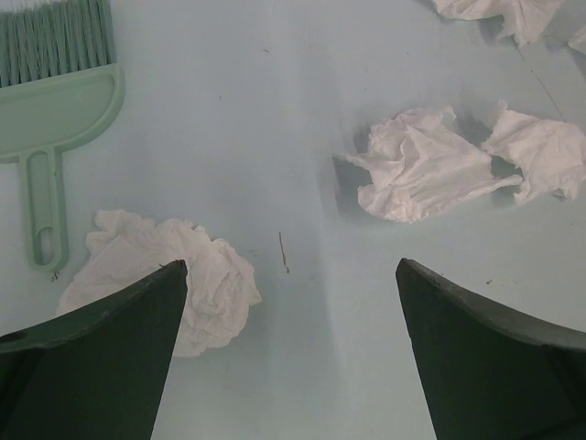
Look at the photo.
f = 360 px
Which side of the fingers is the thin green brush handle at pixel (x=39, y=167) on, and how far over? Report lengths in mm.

left by 163 mm

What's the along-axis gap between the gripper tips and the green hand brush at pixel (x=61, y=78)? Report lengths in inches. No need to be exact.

roughly 6 in

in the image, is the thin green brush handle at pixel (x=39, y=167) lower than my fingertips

no

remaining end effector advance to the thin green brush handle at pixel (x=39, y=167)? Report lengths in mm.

roughly 92 mm

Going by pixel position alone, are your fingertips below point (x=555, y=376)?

no

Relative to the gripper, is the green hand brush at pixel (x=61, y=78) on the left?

yes

